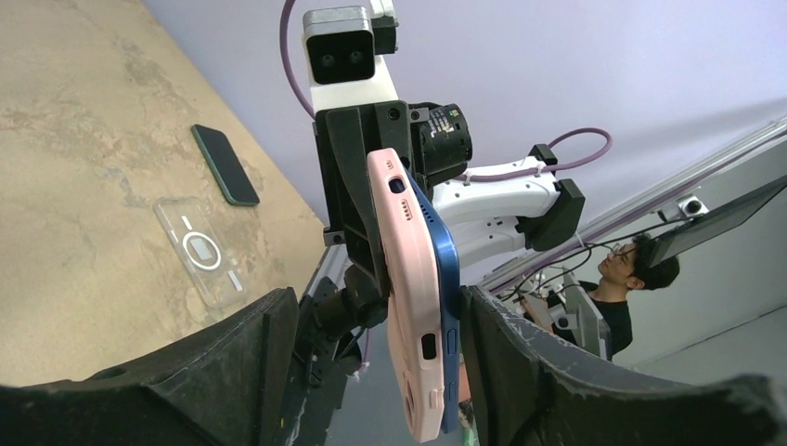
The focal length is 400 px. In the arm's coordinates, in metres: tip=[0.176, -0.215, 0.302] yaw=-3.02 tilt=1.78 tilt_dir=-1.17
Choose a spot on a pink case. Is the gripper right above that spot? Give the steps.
Pink case: at (414, 302)
Spot straight below the gripper: (378, 294)
Gap right in the picture ≈ 0.007 m
Gap up in the picture ≈ -0.006 m
Picture right, in the arm's axes = (cos(yaw), sin(yaw)) = (cos(-3.02), sin(-3.02)) = (-0.993, -0.121)
Picture up, in the arm's axes = (-sin(yaw), cos(yaw)) = (0.121, -0.993)
Move = gap right · picture right + gap up · picture up = 0.007 · (-0.993, -0.121) + (-0.006) · (0.121, -0.993) = (-0.008, 0.005) m
Target = tip + move = (0.176, -0.215) + (-0.008, 0.005) = (0.168, -0.210) m
Length of the move = √((-0.008)² + 0.005²) = 0.009 m
Lined up (within 0.02 m)? 0.009 < 0.02, so yes
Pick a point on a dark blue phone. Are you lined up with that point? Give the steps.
Dark blue phone: at (449, 278)
Spot straight below the gripper: (378, 294)
Gap right in the picture ≈ 0.009 m
Gap up in the picture ≈ -0.003 m
Picture right, in the arm's axes = (cos(yaw), sin(yaw)) = (cos(-3.02), sin(-3.02)) = (-0.993, -0.121)
Picture up, in the arm's axes = (-sin(yaw), cos(yaw)) = (0.121, -0.993)
Move = gap right · picture right + gap up · picture up = 0.009 · (-0.993, -0.121) + (-0.003) · (0.121, -0.993) = (-0.009, 0.002) m
Target = tip + move = (0.176, -0.215) + (-0.009, 0.002) = (0.167, -0.213) m
Length of the move = √((-0.009)² + 0.002²) = 0.009 m
Lined up (within 0.02 m)? 0.009 < 0.02, so yes
